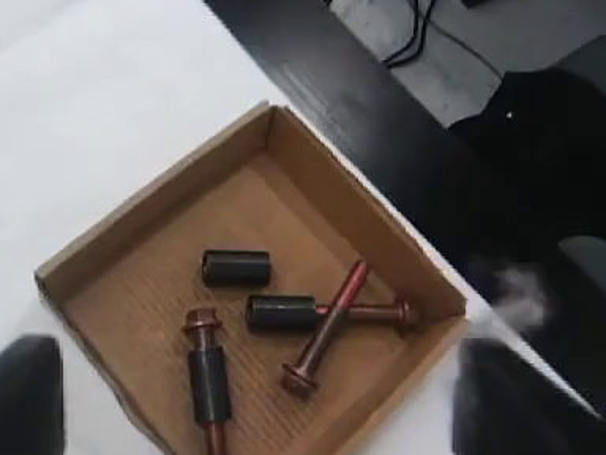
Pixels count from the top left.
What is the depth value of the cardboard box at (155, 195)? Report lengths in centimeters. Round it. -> It's about 39 cm away.
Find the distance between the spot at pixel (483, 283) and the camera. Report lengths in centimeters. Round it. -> It's 46 cm away.
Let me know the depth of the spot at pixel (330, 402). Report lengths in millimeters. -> I'd estimate 411 mm.
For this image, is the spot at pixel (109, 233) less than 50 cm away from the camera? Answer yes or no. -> yes
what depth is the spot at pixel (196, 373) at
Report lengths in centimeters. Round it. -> 39 cm or so.
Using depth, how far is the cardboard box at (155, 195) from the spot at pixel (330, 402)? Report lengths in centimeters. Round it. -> I'd say 14 cm.
